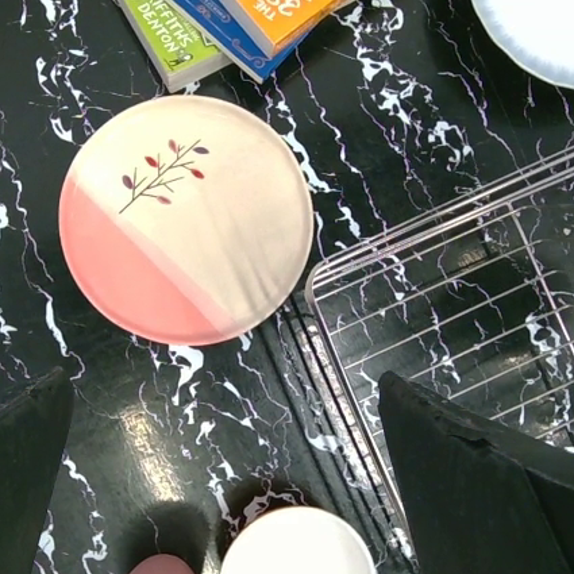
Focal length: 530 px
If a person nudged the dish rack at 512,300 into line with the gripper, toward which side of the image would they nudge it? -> left
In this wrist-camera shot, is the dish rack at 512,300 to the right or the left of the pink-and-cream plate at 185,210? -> right
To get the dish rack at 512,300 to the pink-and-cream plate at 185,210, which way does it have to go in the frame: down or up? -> up
